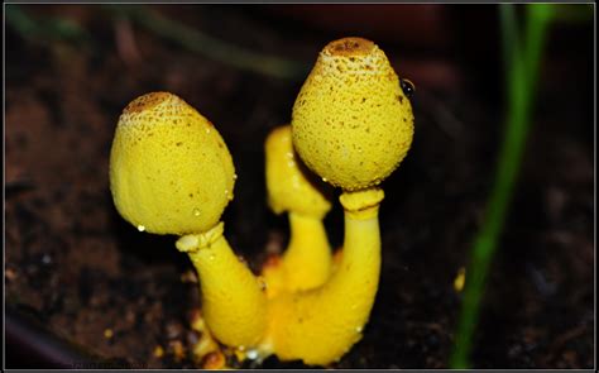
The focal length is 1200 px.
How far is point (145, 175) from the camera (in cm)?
20.6
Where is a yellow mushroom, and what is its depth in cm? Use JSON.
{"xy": [354, 162], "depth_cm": 20.4}
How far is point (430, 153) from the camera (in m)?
0.29
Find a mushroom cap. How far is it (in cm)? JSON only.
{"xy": [353, 116], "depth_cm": 20.0}
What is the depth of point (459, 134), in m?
0.30
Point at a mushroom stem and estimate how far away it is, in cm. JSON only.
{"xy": [338, 296], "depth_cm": 23.1}
